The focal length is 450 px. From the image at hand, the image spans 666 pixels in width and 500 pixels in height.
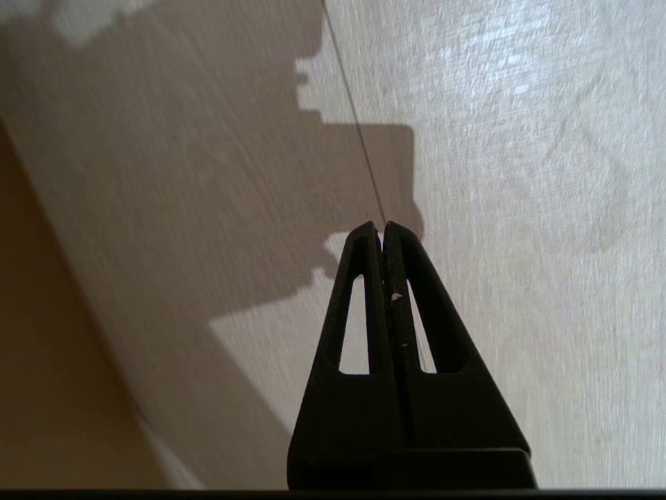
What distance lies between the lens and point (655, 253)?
23.3 centimetres

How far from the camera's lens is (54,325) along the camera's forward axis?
264 millimetres

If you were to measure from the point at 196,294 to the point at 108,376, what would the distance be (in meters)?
0.093

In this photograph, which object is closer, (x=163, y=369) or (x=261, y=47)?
(x=261, y=47)

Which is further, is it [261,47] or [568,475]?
[568,475]

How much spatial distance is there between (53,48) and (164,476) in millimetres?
304

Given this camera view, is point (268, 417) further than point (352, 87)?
Yes

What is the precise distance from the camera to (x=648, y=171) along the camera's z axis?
216 mm

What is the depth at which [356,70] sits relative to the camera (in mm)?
211

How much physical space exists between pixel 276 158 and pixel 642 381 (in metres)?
0.256

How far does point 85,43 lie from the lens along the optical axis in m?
0.216

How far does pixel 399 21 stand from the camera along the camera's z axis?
0.199 m

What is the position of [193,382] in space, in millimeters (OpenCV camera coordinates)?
(-95, 91, 308)

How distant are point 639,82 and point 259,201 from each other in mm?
193

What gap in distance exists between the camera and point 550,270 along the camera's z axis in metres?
0.245

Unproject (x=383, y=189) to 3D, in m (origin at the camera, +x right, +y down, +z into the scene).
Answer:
(0.027, -0.032, 0.236)

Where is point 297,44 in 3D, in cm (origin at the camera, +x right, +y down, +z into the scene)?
(-1.6, -9.5, 20.8)

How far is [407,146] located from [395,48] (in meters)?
0.046

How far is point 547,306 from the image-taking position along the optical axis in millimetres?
254

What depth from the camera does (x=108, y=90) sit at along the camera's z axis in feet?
0.740

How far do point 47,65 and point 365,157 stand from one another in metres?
0.164
